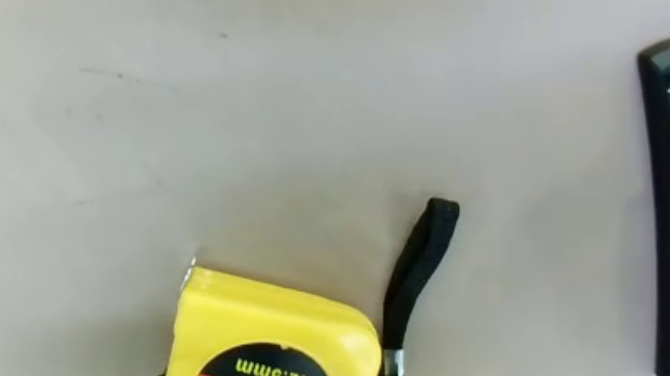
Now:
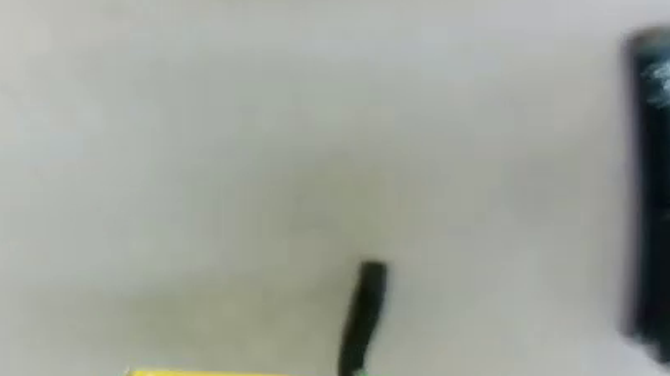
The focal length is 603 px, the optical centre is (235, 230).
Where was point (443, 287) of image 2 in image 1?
[455, 343]
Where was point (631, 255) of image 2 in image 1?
[657, 289]
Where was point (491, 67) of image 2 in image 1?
[493, 101]
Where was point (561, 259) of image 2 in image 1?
[582, 301]
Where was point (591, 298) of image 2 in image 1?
[616, 339]
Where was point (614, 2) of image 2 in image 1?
[624, 15]
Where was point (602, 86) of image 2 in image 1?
[617, 110]
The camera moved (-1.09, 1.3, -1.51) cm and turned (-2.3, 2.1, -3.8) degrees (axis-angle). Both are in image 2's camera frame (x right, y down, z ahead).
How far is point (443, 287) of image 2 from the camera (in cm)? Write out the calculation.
Same point in image 1: (455, 343)
Lens distortion: too large to triangulate
Depth ≈ 19.7 cm
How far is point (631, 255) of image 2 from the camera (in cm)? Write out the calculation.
Same point in image 1: (657, 289)
Lens distortion: too large to triangulate
Depth ≈ 19.0 cm
